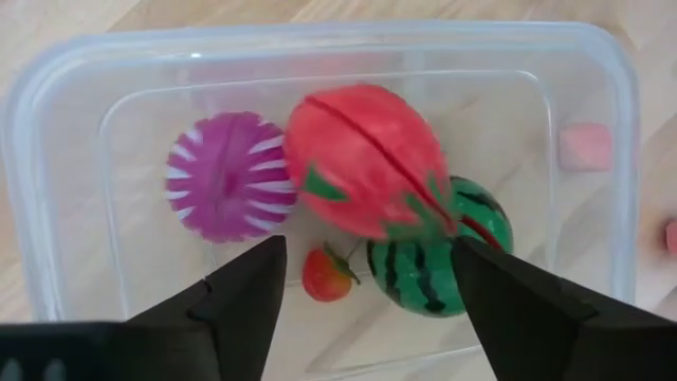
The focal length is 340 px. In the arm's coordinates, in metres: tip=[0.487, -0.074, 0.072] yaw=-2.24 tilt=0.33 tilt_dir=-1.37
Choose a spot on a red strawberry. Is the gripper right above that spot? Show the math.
Red strawberry: at (330, 275)
Where the gripper would land: (356, 237)
Offset right in the picture ~ -0.003 m
Offset up in the picture ~ -0.027 m
Picture right, in the arm's axes = (cos(yaw), sin(yaw)) = (cos(-2.24), sin(-2.24)) = (-0.620, -0.784)
Picture up, in the arm's axes = (-sin(yaw), cos(yaw)) = (0.784, -0.620)
Move = offset right * picture right + offset up * picture up = -0.003 * (-0.620, -0.784) + (-0.027) * (0.784, -0.620) = (-0.019, 0.019) m
Goal = tip + move = (0.487, -0.074) + (-0.019, 0.019) = (0.468, -0.055) m
Length of the move = sqrt((-0.019)**2 + 0.019**2) = 0.027 m
Lined up (within 0.02 m)? 0.027 >= 0.02, so no
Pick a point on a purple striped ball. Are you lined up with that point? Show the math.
Purple striped ball: at (231, 192)
Where the gripper would land: (356, 237)
Offset right in the picture ~ -0.046 m
Offset up in the picture ~ 0.017 m
Picture right, in the arm's axes = (cos(yaw), sin(yaw)) = (cos(-2.24), sin(-2.24)) = (-0.620, -0.784)
Picture up, in the arm's axes = (-sin(yaw), cos(yaw)) = (0.784, -0.620)
Move = offset right * picture right + offset up * picture up = -0.046 * (-0.620, -0.784) + 0.017 * (0.784, -0.620) = (0.042, 0.026) m
Goal = tip + move = (0.487, -0.074) + (0.042, 0.026) = (0.529, -0.048) m
Length of the move = sqrt(0.042**2 + 0.026**2) = 0.049 m
Lined up (within 0.02 m)? 0.049 >= 0.02, so no
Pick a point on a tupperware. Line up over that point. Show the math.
Tupperware: at (501, 80)
Where the gripper would land: (356, 237)
Offset right in the picture ~ 0.097 m
Offset up in the picture ~ 0.073 m
Picture right, in the arm's axes = (cos(yaw), sin(yaw)) = (cos(-2.24), sin(-2.24)) = (-0.620, -0.784)
Picture up, in the arm's axes = (-sin(yaw), cos(yaw)) = (0.784, -0.620)
Move = offset right * picture right + offset up * picture up = 0.097 * (-0.620, -0.784) + 0.073 * (0.784, -0.620) = (-0.003, -0.121) m
Goal = tip + move = (0.487, -0.074) + (-0.003, -0.121) = (0.484, -0.195) m
Length of the move = sqrt((-0.003)**2 + (-0.121)**2) = 0.121 m
Lined up to begin with (within 0.02 m)? 0.121 >= 0.02, so no
